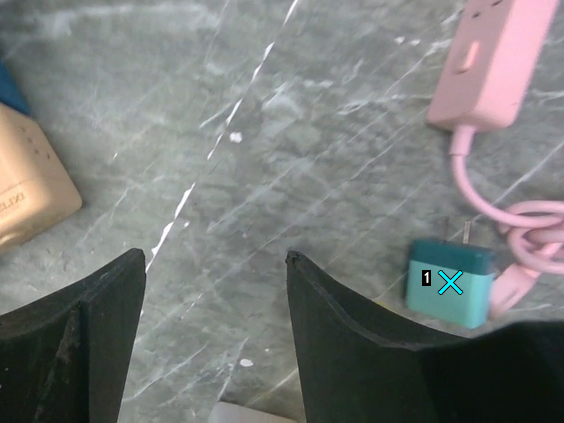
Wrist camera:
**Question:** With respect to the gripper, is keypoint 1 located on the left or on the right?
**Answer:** right

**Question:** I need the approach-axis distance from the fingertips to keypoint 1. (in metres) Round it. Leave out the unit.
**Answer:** 0.03

